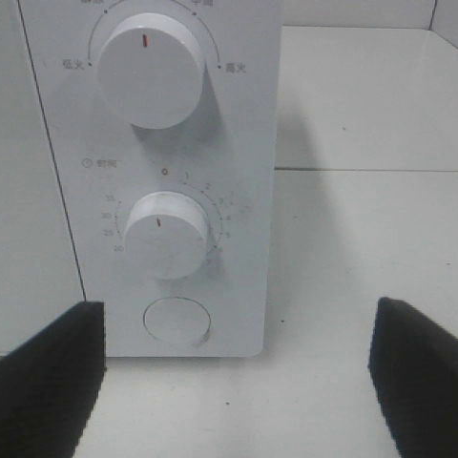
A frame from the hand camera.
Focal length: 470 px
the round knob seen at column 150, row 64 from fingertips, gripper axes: 3 centimeters to the left; 6 centimeters up; 7 centimeters forward.
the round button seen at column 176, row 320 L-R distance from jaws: 3 centimeters to the left.
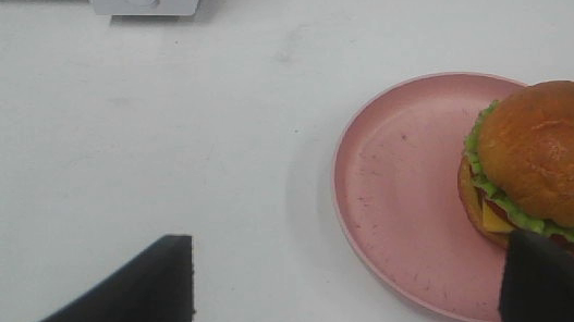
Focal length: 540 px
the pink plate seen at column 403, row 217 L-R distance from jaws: 4 centimeters to the right.
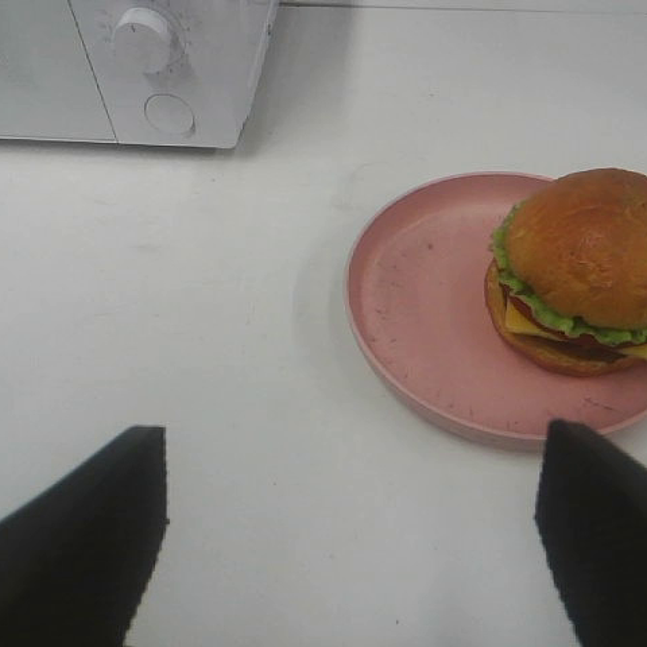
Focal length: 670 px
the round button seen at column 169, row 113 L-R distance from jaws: 13 centimeters to the left.
